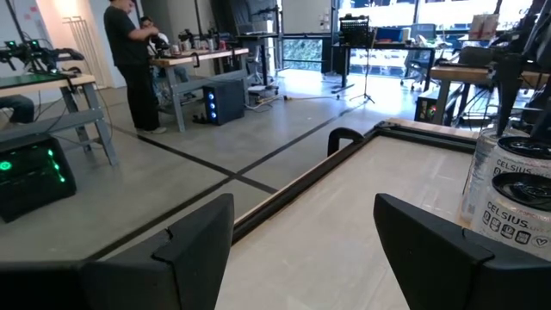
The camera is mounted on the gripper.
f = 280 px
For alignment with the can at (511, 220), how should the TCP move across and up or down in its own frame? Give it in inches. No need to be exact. 6 to the right / 2 down
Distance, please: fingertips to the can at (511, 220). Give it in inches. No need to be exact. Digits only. 7
